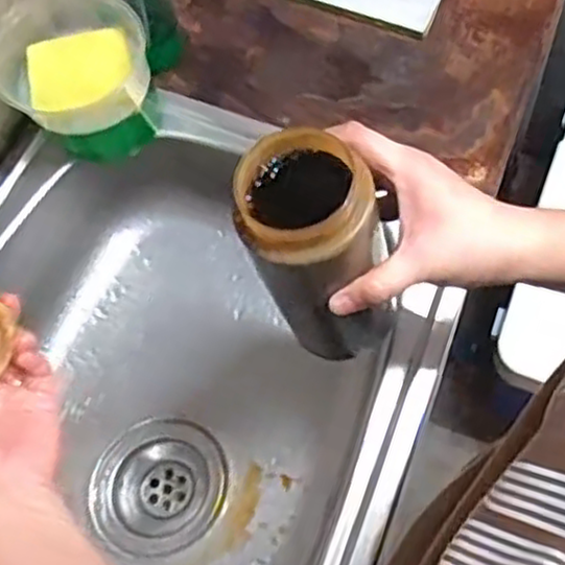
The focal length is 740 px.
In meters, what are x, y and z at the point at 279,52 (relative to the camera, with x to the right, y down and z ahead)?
(-0.001, -0.223, 0.710)

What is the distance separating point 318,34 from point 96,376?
387 mm

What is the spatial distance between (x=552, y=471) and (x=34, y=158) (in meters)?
0.544

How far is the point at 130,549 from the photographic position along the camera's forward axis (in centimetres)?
69.8

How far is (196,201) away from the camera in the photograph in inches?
29.51

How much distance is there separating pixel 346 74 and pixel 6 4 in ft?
0.937

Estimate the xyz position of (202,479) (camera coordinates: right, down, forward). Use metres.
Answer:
(-0.065, 0.173, 0.717)

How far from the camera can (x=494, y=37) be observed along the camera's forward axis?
690 mm

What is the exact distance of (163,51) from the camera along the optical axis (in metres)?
0.697

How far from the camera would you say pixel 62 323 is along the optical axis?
765 mm

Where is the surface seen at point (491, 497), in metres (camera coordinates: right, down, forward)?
(0.084, 0.085, 0.298)

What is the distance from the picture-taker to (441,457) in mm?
1497

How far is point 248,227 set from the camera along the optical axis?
1.247 feet

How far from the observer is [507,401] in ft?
4.797

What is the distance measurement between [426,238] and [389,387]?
20.8cm

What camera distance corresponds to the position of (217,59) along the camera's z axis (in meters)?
0.712

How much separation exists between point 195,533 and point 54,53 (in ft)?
1.375
